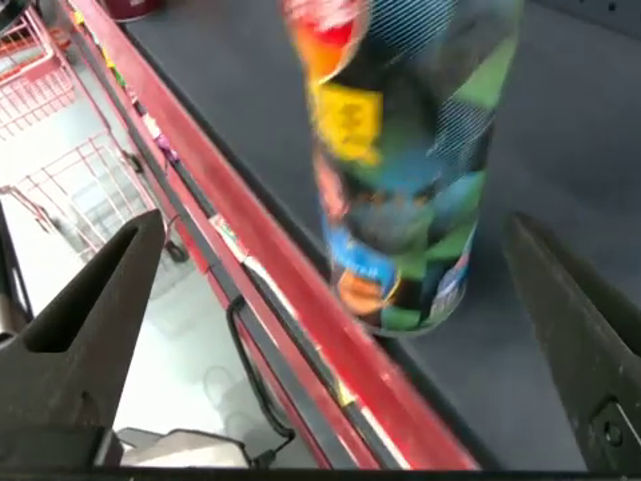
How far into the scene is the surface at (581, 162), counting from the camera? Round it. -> 0.27 metres
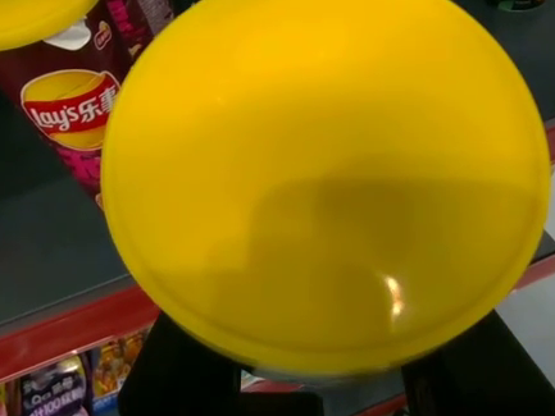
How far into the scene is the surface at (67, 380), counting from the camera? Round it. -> 0.71 metres
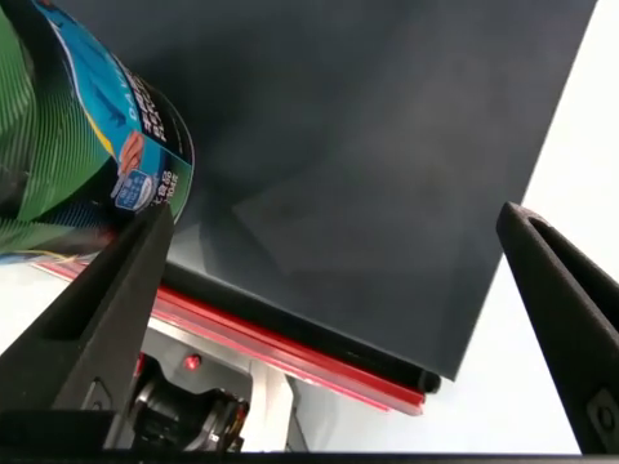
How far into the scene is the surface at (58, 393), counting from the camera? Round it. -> 0.07 metres
